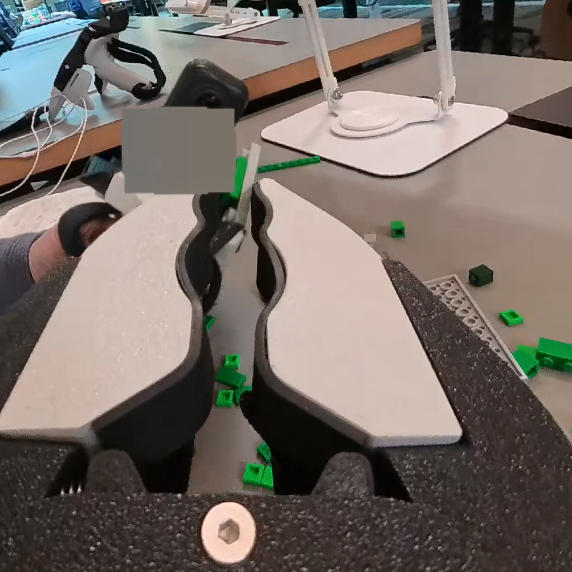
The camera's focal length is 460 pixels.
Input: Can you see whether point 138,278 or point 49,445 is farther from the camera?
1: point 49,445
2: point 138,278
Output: 2
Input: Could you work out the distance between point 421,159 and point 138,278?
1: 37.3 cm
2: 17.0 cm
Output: 1
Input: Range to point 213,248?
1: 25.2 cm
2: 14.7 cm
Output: 2
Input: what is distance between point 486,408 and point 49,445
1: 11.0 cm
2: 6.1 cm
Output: 2
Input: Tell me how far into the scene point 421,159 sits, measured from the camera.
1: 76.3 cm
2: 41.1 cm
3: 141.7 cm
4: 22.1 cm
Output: 2
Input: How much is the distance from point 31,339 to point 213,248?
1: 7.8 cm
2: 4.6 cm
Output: 1
